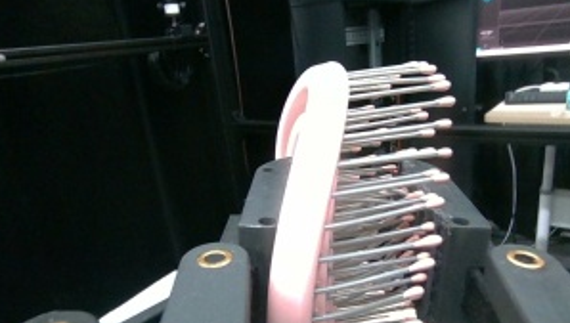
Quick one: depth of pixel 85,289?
130.4 centimetres
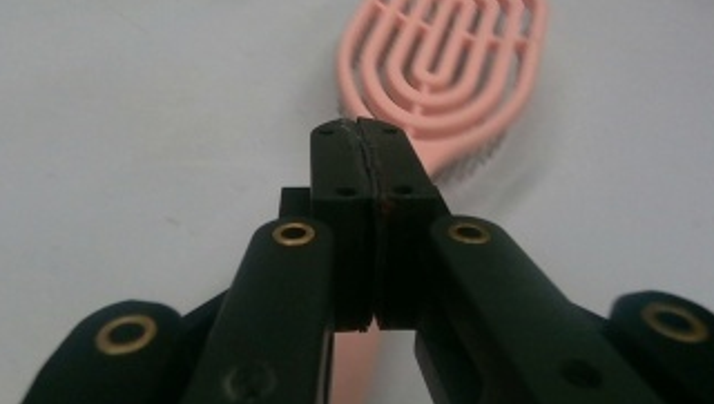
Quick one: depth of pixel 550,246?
17.8 centimetres
